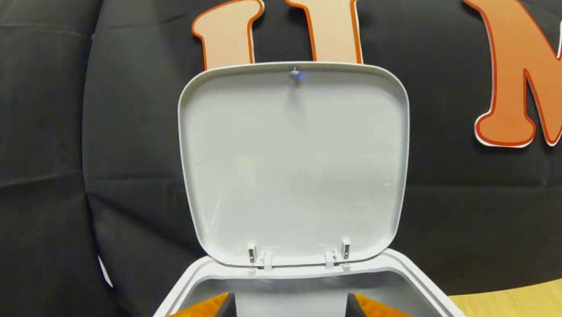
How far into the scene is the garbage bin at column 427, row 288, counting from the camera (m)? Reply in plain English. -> From where the picture was taken, the garbage bin at column 427, row 288 is about 0.171 meters away.
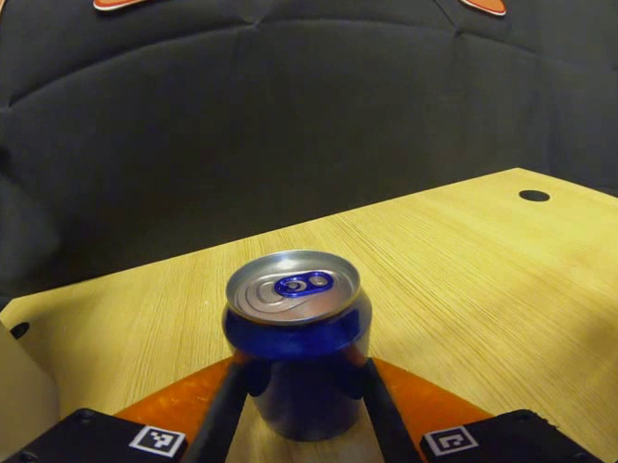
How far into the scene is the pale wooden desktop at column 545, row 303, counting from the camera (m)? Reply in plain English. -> From where the picture was taken, the pale wooden desktop at column 545, row 303 is about 0.205 meters away.
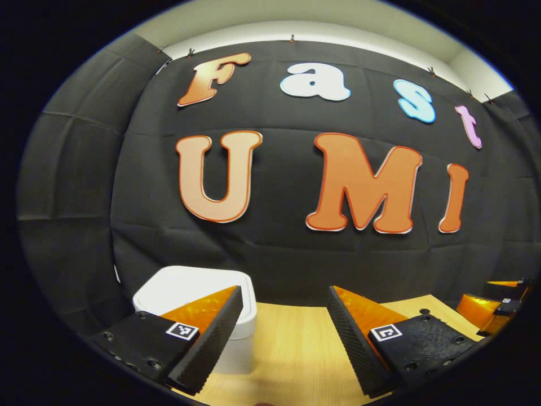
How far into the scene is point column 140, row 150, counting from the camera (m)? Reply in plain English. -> From where the picture was taken, point column 140, row 150 is about 0.610 meters away.
